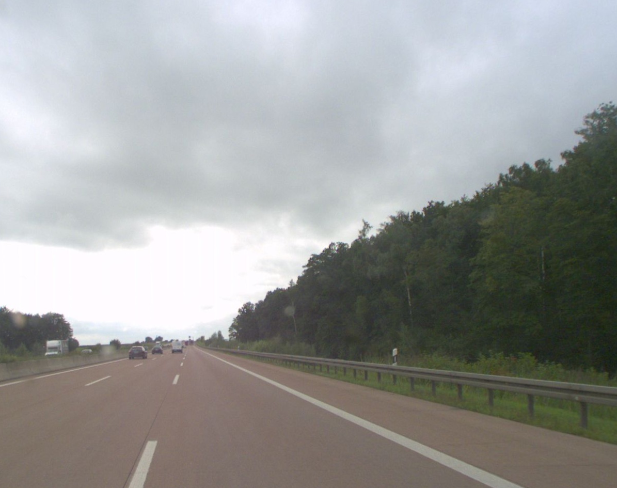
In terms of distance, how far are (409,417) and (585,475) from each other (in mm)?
4397

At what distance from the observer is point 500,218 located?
5999 centimetres

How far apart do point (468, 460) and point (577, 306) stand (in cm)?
5491

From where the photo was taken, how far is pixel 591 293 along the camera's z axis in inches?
2245

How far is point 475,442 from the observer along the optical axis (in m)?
7.80

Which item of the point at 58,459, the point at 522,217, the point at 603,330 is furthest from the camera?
the point at 522,217

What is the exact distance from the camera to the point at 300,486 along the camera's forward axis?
16.7ft

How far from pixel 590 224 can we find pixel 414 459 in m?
57.7

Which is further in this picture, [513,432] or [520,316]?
[520,316]

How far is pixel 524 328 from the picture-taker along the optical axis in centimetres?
5981

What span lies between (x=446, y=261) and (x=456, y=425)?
253 feet

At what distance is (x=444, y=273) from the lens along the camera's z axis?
76466mm

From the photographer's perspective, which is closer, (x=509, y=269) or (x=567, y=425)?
(x=567, y=425)

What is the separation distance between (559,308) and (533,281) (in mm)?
10076

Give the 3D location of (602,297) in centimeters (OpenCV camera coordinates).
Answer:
(2765, 590, 5748)

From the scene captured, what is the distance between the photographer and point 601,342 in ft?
200

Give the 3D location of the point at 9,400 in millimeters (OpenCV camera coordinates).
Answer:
(-8544, 4277, 12344)

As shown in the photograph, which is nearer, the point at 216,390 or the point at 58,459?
the point at 58,459

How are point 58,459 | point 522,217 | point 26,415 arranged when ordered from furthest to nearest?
point 522,217 → point 26,415 → point 58,459

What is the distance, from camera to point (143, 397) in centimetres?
1322

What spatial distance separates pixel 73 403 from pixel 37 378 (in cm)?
1198

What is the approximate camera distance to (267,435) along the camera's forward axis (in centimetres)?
789

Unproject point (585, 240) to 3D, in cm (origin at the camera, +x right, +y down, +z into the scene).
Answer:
(2545, 51, 5695)
